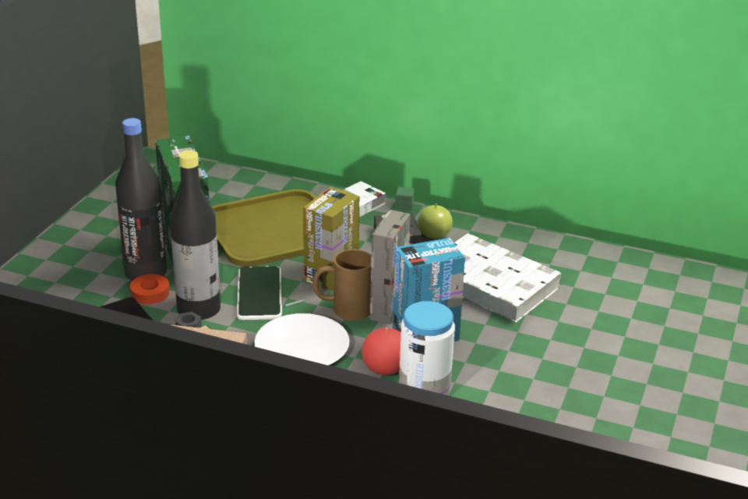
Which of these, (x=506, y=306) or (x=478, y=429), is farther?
(x=506, y=306)

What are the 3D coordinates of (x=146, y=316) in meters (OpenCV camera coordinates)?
(-0.389, 0.116, 2.076)

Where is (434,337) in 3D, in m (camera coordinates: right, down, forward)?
(0.091, 0.133, 1.834)

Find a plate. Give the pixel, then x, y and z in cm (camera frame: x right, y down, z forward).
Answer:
[305,337], at (-11.6, 14.9, 204.1)

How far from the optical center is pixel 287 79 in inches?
101.26

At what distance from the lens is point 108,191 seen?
2.456 metres

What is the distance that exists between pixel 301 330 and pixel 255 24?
2.574 feet

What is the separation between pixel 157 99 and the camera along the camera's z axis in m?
4.397

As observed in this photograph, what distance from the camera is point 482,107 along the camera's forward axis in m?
2.438

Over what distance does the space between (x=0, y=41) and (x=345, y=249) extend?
69.4 centimetres

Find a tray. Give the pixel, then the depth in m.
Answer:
[262,228], 2.342 m

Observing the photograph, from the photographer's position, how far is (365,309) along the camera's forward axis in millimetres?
2090

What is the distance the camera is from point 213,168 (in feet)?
8.354

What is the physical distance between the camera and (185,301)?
2068 mm

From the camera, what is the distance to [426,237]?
2.331m

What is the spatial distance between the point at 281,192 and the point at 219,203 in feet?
0.417

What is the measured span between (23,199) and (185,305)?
0.410 meters

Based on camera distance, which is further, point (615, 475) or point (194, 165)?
point (194, 165)

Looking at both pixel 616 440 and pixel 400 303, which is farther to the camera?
pixel 400 303
